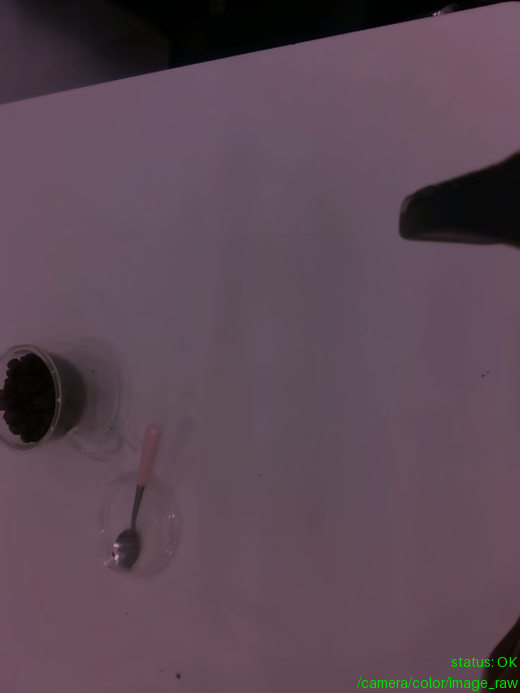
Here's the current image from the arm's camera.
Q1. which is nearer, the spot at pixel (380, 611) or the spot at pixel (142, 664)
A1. The spot at pixel (380, 611).

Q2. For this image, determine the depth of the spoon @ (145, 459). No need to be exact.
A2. Roughly 57 centimetres.

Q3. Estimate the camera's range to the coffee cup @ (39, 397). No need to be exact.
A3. Roughly 53 centimetres.

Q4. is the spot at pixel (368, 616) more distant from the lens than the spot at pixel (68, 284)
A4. No.

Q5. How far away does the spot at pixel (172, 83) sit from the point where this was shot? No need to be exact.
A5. Roughly 57 centimetres.

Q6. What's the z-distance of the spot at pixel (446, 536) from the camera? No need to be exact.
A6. Roughly 45 centimetres.

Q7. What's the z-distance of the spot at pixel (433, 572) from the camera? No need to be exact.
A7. Roughly 45 centimetres.

